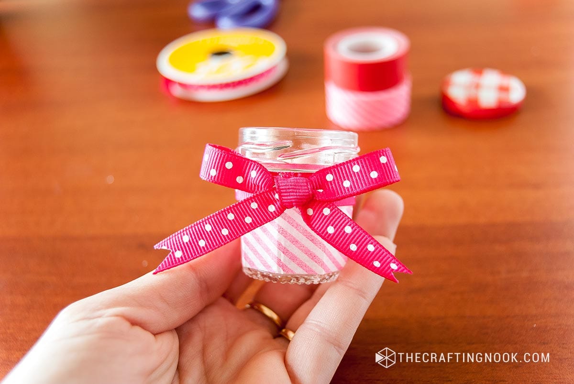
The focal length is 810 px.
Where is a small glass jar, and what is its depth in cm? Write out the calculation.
Pixel: (289, 229)
Edge pixels: (288, 282), (298, 128)
Span in pixels = sqrt((298 - 288)**2 + (282 - 128)**2) = 154 px
Real span ~ 5.2 cm
Depth = focal length * real span / span in pixels = 810 * 5.2 / 154 = 27.4 cm
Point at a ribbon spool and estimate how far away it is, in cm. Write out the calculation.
Pixel: (223, 63)
Edge pixels: (158, 71), (284, 57)
Span in pixels = sqrt((284 - 158)**2 + (71 - 57)**2) = 127 px
Real span ~ 6.8 cm
Depth = focal length * real span / span in pixels = 810 * 6.8 / 127 = 43.4 cm
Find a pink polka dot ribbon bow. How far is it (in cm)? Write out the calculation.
Pixel: (283, 199)
Edge pixels: (155, 246), (398, 180)
Span in pixels = sqrt((398 - 155)**2 + (246 - 180)**2) = 252 px
Real span ~ 8.3 cm
Depth = focal length * real span / span in pixels = 810 * 8.3 / 252 = 26.7 cm
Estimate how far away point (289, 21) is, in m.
0.52
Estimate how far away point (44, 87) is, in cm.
45.7
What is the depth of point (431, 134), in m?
0.38
